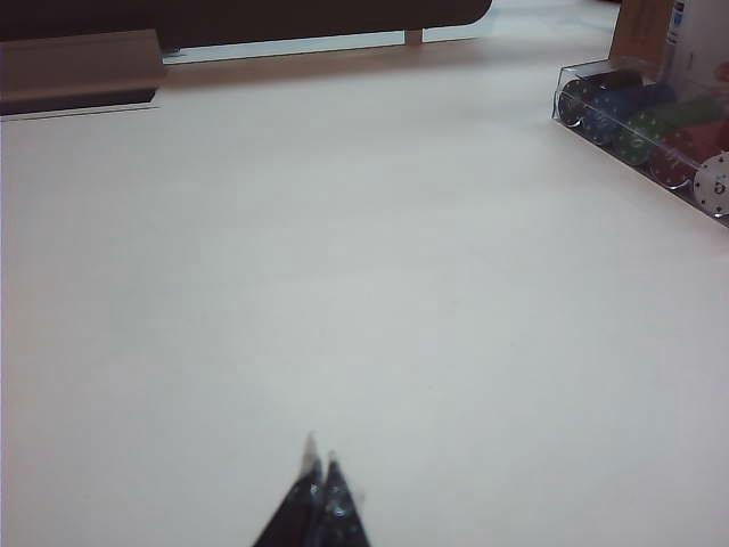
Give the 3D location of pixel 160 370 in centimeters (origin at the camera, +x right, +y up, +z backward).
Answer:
(-10.9, -5.1, -26.9)

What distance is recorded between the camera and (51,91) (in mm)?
623

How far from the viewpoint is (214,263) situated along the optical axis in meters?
0.339

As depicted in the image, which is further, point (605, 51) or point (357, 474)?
point (605, 51)

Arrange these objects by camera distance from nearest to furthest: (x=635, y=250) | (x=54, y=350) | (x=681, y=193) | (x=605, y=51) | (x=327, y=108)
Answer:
1. (x=54, y=350)
2. (x=635, y=250)
3. (x=681, y=193)
4. (x=327, y=108)
5. (x=605, y=51)

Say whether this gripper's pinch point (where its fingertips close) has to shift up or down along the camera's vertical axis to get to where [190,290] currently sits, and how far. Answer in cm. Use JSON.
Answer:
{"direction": "up", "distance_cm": 2.6}

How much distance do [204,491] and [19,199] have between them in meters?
0.332

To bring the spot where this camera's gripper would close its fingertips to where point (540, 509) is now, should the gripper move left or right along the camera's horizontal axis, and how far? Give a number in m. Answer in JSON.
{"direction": "right", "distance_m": 0.075}

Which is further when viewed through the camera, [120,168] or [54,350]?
[120,168]

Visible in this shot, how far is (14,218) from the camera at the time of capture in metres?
0.397

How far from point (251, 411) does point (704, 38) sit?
0.433m

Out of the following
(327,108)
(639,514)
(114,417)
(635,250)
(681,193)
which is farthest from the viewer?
(327,108)

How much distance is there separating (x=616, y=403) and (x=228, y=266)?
237mm

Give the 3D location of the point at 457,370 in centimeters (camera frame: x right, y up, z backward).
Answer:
(4.3, -5.0, -25.9)

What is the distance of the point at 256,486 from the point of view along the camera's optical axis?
216 mm

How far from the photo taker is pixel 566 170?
41.4 centimetres

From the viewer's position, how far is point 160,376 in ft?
0.870

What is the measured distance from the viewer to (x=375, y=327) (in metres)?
0.286

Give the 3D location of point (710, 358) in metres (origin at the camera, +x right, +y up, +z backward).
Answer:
(0.168, -0.043, -0.258)

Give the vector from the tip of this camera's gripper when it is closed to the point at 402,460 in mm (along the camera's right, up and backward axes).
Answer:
(22, -44, -126)

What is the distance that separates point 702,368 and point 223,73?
60.2 cm

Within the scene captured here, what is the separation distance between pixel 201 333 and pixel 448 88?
40.9 centimetres

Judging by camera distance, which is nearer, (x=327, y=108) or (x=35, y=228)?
(x=35, y=228)

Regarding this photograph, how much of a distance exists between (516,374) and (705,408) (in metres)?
0.083

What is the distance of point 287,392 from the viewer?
253 mm

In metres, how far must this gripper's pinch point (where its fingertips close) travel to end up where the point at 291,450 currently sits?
0.141

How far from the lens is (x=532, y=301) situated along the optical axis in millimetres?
296
